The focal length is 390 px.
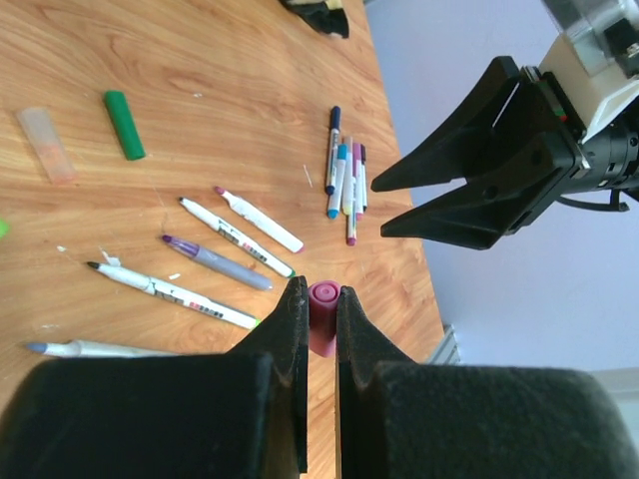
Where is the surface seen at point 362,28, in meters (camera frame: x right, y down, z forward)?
(0.071, -0.409, 0.737)

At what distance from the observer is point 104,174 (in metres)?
0.23

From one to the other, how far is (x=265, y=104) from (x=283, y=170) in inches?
2.74

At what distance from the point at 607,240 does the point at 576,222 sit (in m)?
0.06

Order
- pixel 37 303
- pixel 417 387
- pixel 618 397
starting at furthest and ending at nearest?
pixel 618 397 → pixel 37 303 → pixel 417 387

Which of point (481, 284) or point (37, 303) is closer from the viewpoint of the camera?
point (37, 303)

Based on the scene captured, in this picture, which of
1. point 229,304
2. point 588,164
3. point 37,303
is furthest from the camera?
point 229,304

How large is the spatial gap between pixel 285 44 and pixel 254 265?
0.29m

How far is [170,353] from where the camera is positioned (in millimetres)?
242

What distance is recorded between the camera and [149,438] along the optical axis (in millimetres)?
30

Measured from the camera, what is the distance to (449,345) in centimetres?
77.3

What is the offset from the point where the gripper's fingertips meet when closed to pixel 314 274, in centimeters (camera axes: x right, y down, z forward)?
(-1.1, 1.4, 25.4)

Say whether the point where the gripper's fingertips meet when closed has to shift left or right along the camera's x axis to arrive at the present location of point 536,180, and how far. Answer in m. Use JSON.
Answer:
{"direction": "right", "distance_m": 0.115}

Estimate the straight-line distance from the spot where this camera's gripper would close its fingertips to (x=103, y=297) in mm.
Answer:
138

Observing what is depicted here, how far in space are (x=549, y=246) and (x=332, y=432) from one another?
2.550 feet

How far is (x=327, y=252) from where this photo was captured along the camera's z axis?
43.7cm

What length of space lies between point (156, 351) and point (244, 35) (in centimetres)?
31.7

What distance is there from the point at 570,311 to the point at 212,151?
70.1cm

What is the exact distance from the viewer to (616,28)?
16.8 cm

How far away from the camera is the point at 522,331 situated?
0.76 metres

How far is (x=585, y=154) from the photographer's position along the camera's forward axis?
0.734 feet

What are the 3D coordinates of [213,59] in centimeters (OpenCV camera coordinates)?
(-9.9, -16.1, 33.9)

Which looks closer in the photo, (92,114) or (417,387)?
(417,387)

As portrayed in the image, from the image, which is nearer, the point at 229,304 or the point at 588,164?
the point at 588,164

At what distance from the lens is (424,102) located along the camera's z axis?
796 millimetres

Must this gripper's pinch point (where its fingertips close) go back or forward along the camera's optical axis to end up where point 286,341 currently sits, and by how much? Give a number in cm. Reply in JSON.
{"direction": "back", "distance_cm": 6.1}

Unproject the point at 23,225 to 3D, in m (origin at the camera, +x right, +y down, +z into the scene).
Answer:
(-0.147, -0.009, 0.188)
